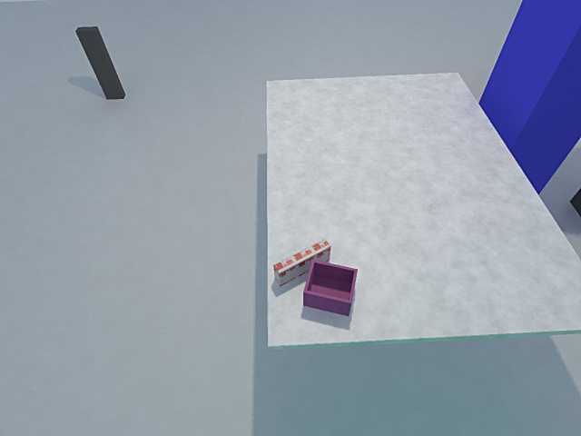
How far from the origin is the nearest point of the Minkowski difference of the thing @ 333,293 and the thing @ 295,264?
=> 0.5 inches
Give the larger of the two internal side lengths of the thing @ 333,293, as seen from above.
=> 5.0 inches
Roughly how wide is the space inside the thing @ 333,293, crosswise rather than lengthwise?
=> 4.0 inches
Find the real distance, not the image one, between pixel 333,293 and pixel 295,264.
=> 6.2 inches
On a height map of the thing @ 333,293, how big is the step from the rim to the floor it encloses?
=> 3.1 inches
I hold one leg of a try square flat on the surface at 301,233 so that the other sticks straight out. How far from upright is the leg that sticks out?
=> 0 degrees
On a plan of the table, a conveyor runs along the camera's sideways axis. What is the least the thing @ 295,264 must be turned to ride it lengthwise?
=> 31 degrees
